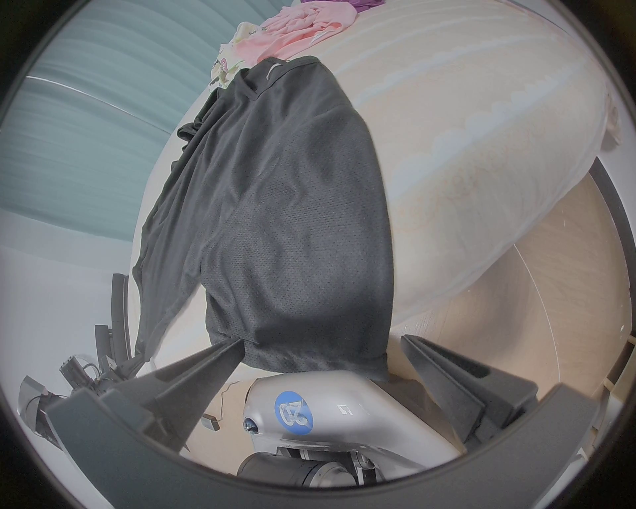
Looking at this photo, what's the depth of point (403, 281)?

8.0 centimetres.

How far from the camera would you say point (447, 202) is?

7.0 centimetres.

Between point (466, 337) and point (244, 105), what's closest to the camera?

Point (244, 105).

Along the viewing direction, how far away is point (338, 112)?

9.9 centimetres.

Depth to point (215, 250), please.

13.3 centimetres.

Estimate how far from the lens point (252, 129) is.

14.9 centimetres.

